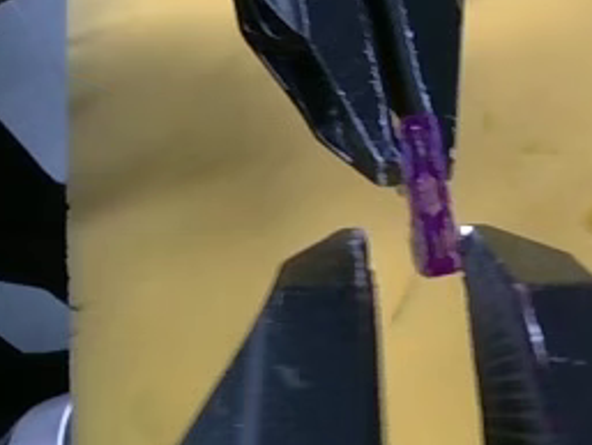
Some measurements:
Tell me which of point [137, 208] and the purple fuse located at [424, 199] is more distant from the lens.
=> Point [137, 208]
